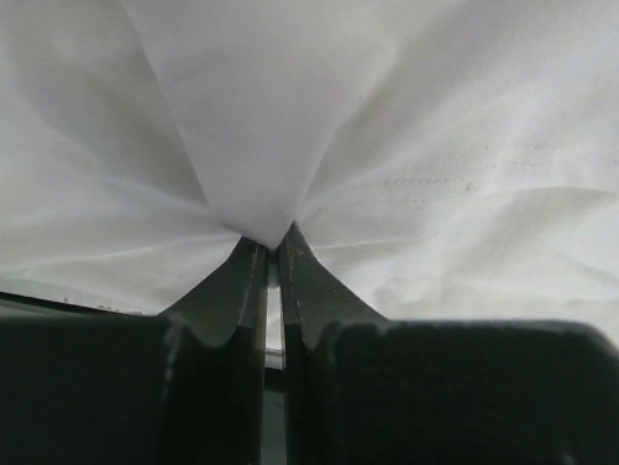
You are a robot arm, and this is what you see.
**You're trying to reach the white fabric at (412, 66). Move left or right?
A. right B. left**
A.

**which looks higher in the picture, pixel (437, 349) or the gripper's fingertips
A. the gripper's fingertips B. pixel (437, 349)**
A.

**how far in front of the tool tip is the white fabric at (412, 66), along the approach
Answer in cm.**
1.3 cm.

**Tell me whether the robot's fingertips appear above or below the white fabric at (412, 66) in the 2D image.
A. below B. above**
A.

